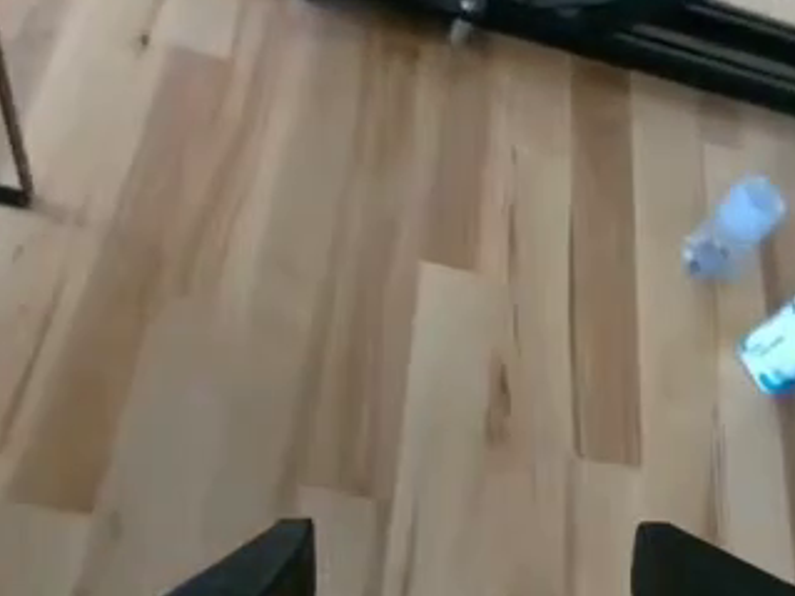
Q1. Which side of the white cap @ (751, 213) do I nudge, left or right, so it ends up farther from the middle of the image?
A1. left

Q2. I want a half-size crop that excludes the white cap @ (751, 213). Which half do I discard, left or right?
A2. right

